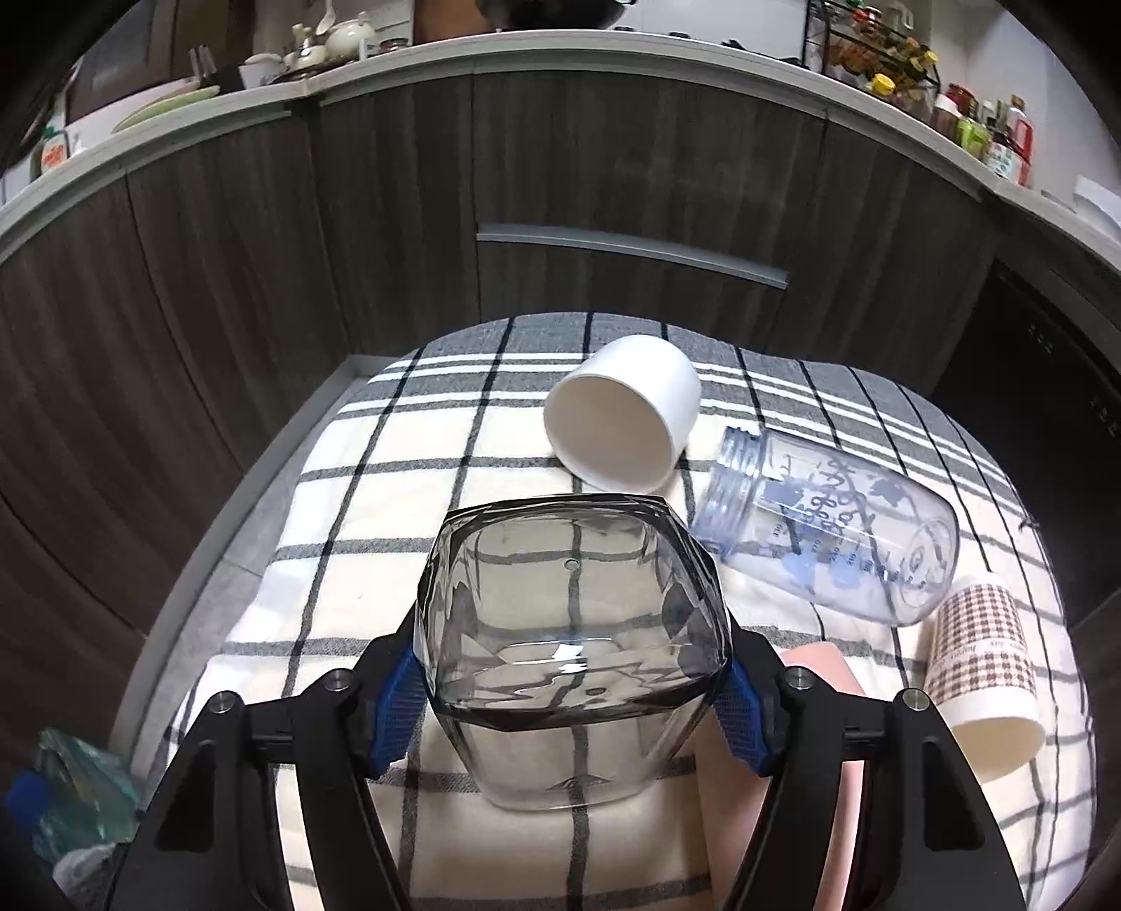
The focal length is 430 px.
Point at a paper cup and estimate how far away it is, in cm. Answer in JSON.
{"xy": [621, 419], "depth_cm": 18.9}
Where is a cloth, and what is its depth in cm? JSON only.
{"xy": [441, 432], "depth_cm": 24.7}
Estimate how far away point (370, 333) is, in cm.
94.5
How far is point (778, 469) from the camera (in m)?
0.159
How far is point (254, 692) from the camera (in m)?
0.135
